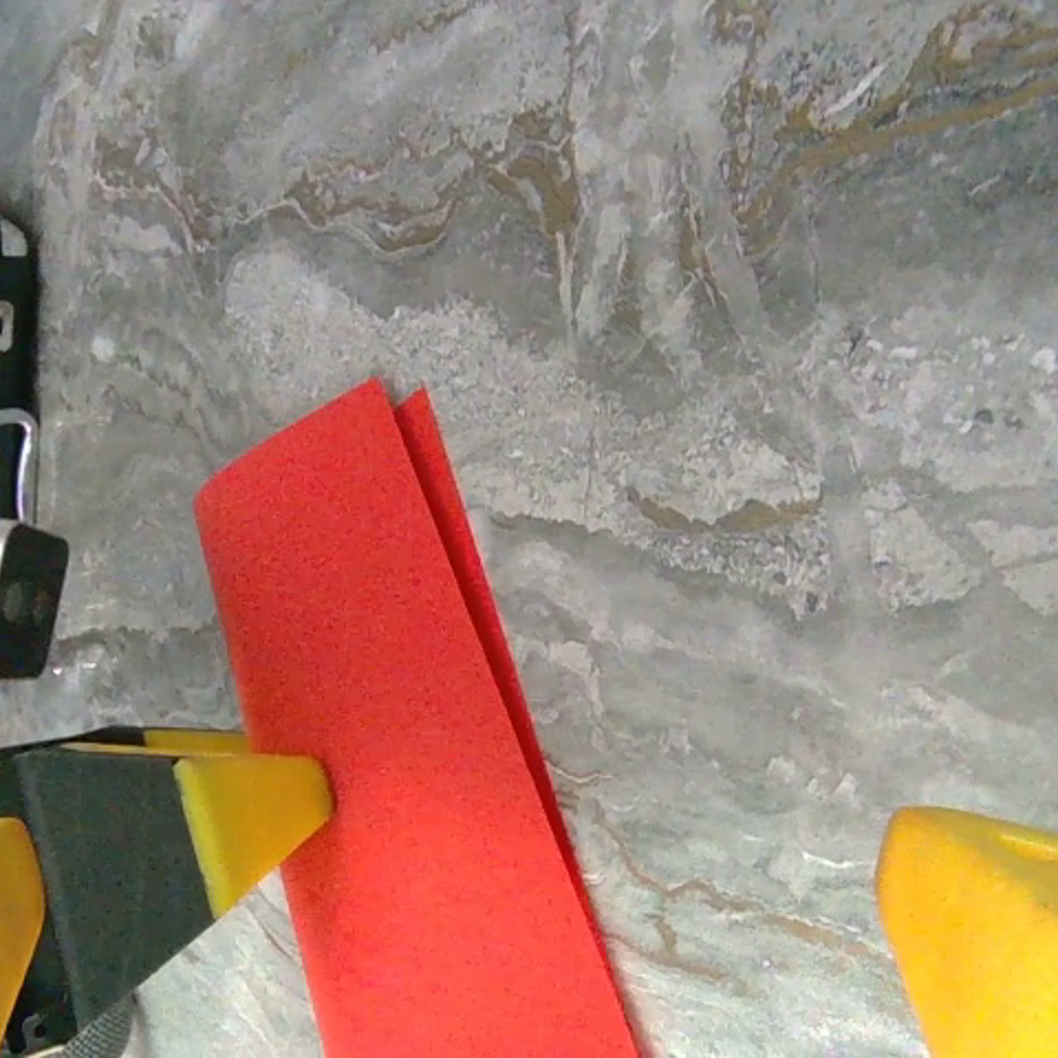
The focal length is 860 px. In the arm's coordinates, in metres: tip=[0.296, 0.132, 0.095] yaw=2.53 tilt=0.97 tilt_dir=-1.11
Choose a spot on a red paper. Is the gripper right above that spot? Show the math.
Red paper: pixel (439, 909)
Going straight down, the gripper lands at: (837, 727)
Error right in the image ≈ -0.092 m
Error up in the image ≈ -0.060 m
Image right, in the arm's axes = (cos(yaw), sin(yaw)) = (cos(2.53), sin(2.53)) = (-0.819, 0.574)
Image up, in the arm's axes = (-sin(yaw), cos(yaw)) = (-0.574, -0.819)
Move = error right × image right + error up × image up = -0.092 × (-0.819, 0.574) + (-0.060) × (-0.574, -0.819) = (0.110, -0.004) m
New position = tip + move = (0.296, 0.132) + (0.110, -0.004) = (0.406, 0.128) m
Distance to move = √(0.110² + (-0.004)²) = 0.110 m
Lined up (within 0.02 m)? 0.110 ≥ 0.02, so no
